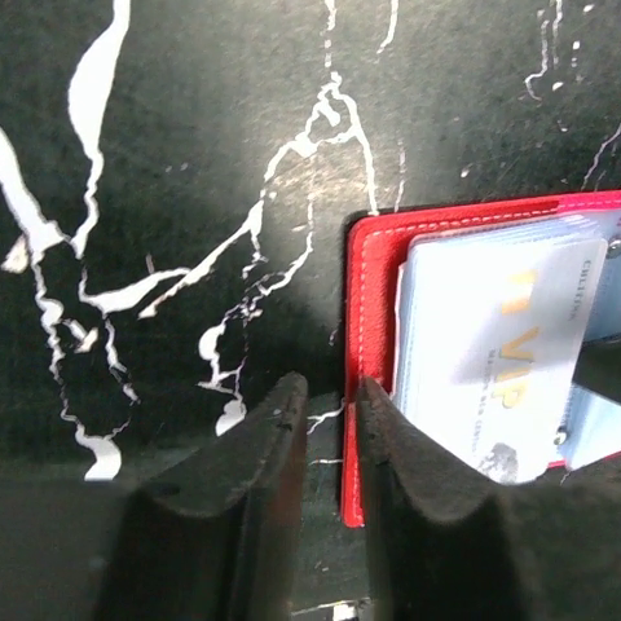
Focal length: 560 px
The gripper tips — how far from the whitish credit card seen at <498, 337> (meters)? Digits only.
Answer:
0.047
